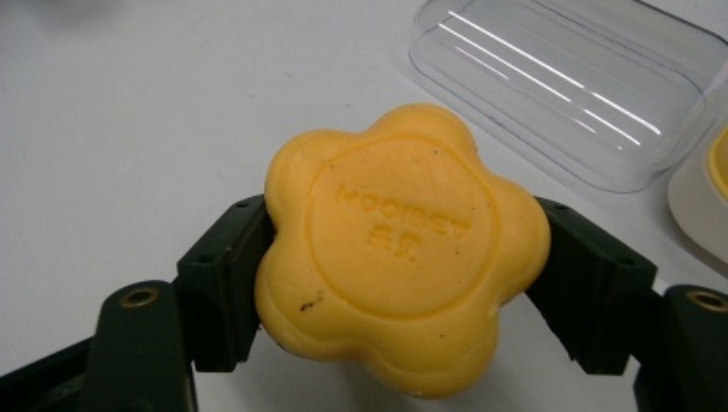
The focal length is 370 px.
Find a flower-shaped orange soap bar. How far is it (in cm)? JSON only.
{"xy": [411, 246], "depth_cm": 6.4}
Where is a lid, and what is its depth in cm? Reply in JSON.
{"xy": [589, 76], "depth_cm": 18.6}
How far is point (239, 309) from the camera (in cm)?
6.9
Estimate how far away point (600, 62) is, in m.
0.192
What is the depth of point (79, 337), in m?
0.123
